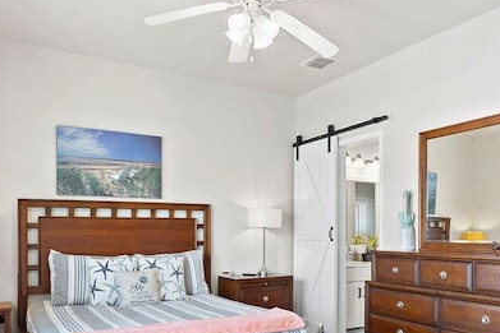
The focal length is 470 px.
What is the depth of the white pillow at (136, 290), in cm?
376.4
